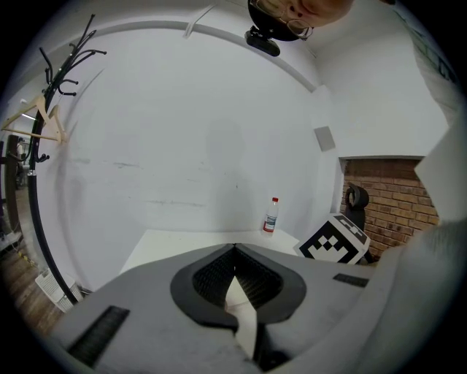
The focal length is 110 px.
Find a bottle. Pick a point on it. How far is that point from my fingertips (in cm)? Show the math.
Where the fingertips would meet: at (241, 236), depth ≈ 11.0 cm
Bottle: at (273, 212), depth ≈ 59.1 cm
Ahead = object depth − fingertip depth = 59.1 − 11.0 = 48.1 cm
Right of the fingertips ≈ 21.3 cm
Down from the fingertips ≈ 9.4 cm
Straight-line distance = √(ahead² + right² + down²) = √(48.1² + 21.3² + 9.4²) = 53.4 cm
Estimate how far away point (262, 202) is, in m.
0.680
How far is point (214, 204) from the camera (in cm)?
57.0
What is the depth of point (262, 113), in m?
0.631
